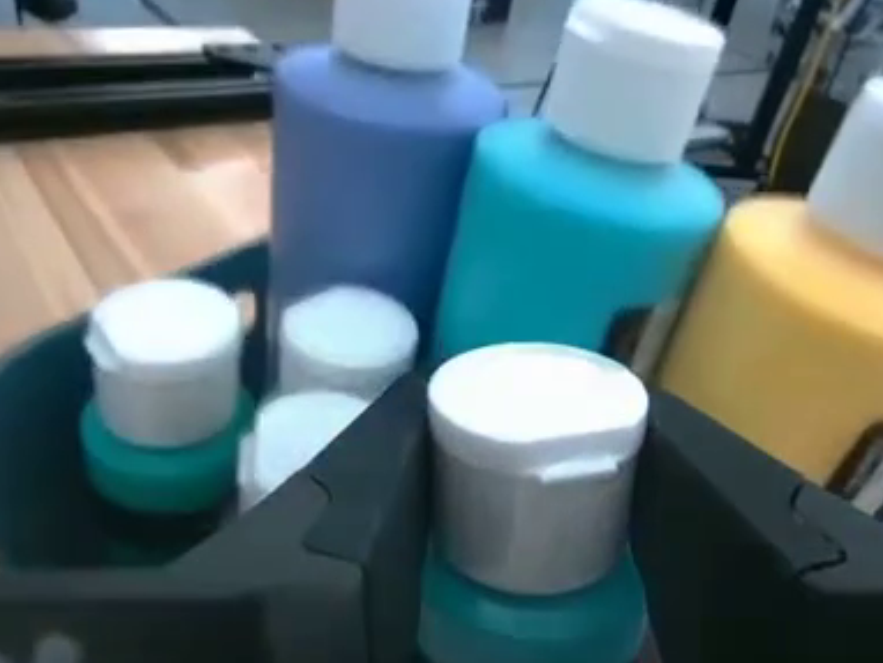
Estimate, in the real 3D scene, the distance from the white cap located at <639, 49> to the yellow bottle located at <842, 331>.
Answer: approx. 0.056 m
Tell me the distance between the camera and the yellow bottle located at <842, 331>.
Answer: approx. 0.116 m
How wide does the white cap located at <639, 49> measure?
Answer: approx. 0.027 m
